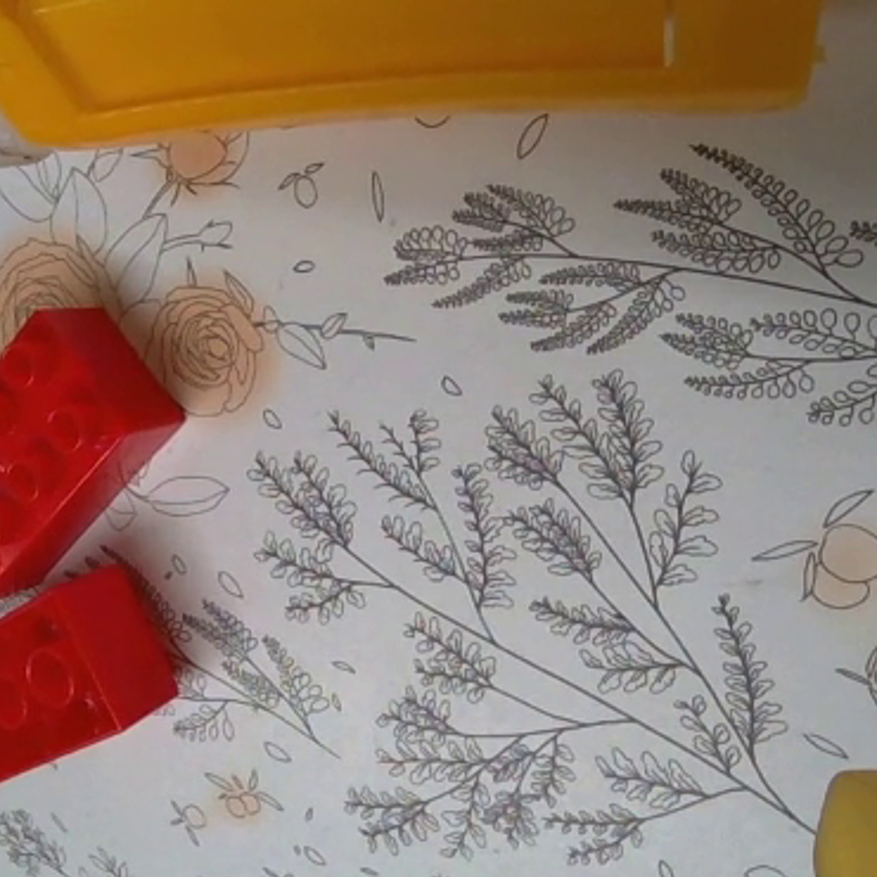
gripper to the orange bin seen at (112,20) move?? left right up down fwd back
Measure in inches. Round it. Left 1 inch, up 3 inches and forward 3 inches
How far ahead along the tool axis is the long red lego seen at (69,411) from the TCP? Measure in inches. Round it. 4 inches
Which way is the small red lego seen at (74,664) from the gripper, left or right? Left
Looking at the image, does the long red lego seen at (69,411) sit to the right of the end effector? Reply YES or NO. NO
In the direction the gripper is pointing, how far off is the small red lego seen at (74,664)? Measure in inches. Round it. 3 inches
